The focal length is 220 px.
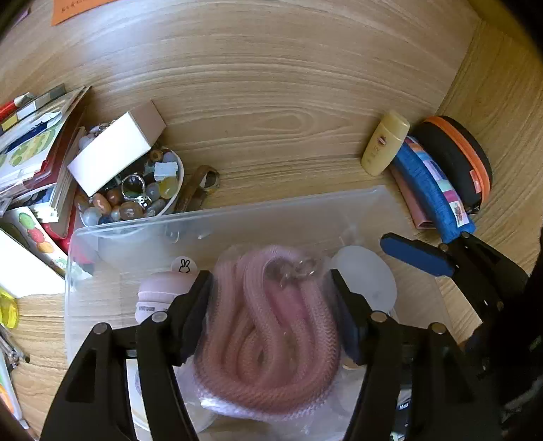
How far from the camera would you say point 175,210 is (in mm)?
175

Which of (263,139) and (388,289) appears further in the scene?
(263,139)

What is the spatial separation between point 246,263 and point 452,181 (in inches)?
12.10

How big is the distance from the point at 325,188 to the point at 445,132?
0.695 ft

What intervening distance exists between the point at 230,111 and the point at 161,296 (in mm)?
181

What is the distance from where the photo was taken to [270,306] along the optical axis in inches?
3.81

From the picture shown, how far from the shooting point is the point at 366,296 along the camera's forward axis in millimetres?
142

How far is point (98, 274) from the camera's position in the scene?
0.160m

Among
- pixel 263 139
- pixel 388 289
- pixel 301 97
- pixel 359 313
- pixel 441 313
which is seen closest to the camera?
pixel 359 313

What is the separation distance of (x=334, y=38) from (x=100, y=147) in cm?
23.0

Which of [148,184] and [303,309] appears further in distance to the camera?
[148,184]

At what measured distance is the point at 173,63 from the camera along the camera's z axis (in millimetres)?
137

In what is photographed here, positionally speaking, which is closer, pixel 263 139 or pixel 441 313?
pixel 441 313

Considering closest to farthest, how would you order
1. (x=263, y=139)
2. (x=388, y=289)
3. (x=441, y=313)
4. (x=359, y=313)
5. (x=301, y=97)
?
(x=359, y=313)
(x=441, y=313)
(x=388, y=289)
(x=301, y=97)
(x=263, y=139)

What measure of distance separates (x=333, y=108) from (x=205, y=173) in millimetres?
172

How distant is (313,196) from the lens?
0.502 ft

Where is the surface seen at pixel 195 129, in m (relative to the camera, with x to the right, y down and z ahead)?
(-0.079, -0.094, 0.202)

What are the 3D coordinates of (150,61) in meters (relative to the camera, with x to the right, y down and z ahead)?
(-0.103, -0.135, 0.126)

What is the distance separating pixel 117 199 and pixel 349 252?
18.9 centimetres

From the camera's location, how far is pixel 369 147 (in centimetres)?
28.6

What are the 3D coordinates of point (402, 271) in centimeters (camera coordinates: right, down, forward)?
(15.3, 6.0, 21.7)

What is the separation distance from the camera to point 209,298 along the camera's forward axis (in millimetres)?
100

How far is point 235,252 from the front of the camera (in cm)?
11.9
